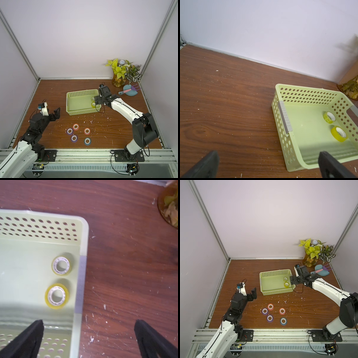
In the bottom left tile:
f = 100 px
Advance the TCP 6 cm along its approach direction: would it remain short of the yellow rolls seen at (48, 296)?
yes
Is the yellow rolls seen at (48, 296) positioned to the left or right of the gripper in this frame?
Going by the photo, left.
